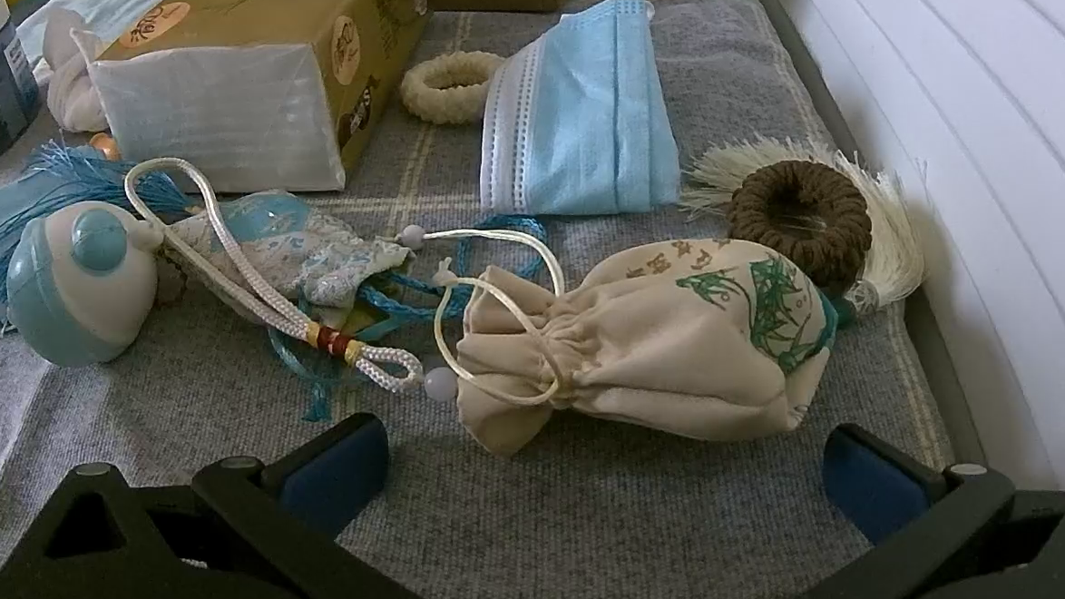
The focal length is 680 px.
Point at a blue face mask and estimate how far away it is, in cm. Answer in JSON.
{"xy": [582, 115], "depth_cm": 20.4}
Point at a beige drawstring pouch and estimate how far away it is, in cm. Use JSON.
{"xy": [659, 347], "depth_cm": 12.6}
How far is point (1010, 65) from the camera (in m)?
0.154
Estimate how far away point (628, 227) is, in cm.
20.5
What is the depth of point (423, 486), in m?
0.145
